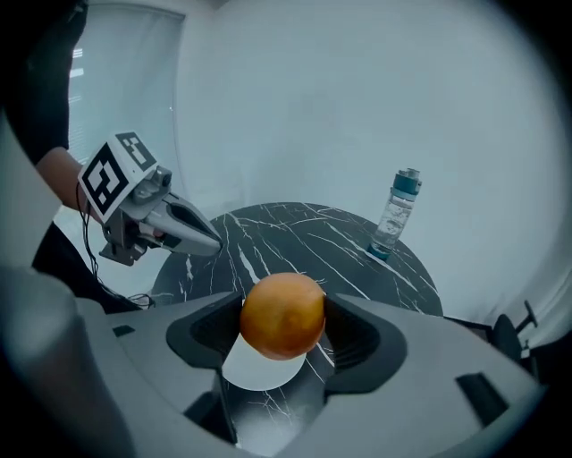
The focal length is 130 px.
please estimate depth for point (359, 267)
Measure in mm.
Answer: ~333 millimetres
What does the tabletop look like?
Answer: It is a dark, rounded tabletop with white marble-like veins.
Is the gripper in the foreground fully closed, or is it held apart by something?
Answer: Held apart, gripping a round object
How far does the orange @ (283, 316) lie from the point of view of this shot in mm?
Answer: ~67 millimetres
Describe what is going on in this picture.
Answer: A gripper in the foreground holds a round orange object above a white, rounded item on a dark marbled table. A clear bottle with a teal top stands on the far right side of the table. On the left, a person's arm is next to a second gripper that has black-and-white square markers attached.
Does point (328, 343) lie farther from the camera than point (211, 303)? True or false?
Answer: true
